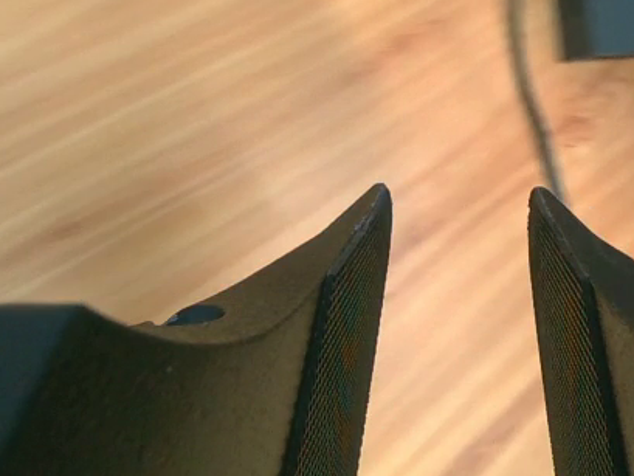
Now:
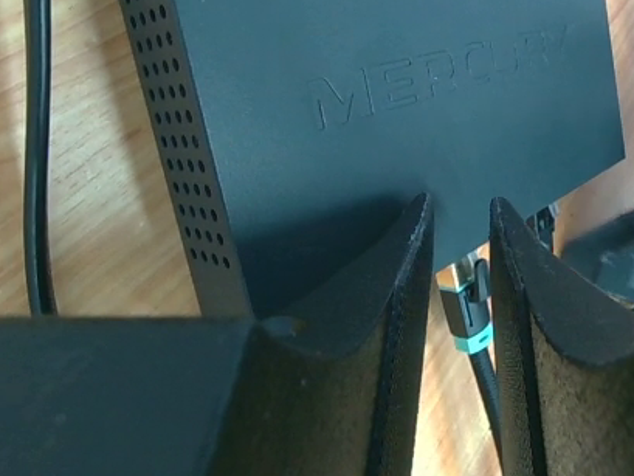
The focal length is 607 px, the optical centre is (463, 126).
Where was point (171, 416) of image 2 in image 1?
on the gripper
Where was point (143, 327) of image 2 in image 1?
on the gripper
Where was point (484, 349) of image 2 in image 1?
out of view
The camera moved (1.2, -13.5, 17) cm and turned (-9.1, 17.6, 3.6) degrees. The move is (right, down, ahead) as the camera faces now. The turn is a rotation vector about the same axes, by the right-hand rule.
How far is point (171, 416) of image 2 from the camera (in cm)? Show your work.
Match in image 1: it moves with the camera, so can't triangulate
Depth ≈ 3.0 cm
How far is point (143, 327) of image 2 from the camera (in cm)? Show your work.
Match in image 1: it moves with the camera, so can't triangulate
Depth ≈ 3.4 cm
